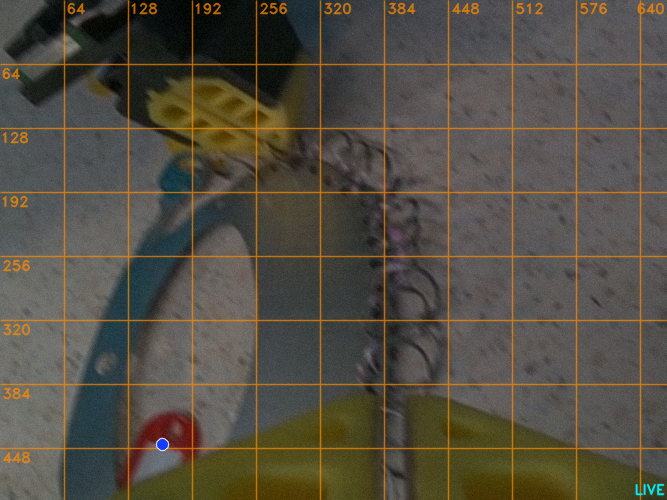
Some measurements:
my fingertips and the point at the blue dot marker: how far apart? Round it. about 18 cm
